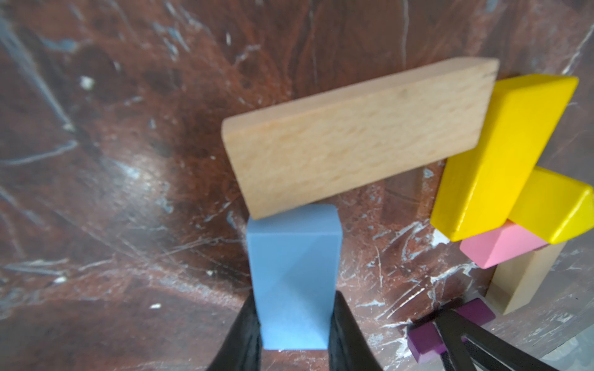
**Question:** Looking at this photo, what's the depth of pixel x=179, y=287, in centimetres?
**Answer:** 8.3 cm

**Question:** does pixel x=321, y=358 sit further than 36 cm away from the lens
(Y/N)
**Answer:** N

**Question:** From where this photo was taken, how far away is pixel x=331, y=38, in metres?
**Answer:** 0.056 m

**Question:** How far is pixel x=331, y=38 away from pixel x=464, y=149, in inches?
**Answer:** 2.1 in

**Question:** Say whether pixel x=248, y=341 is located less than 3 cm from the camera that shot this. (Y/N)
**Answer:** N

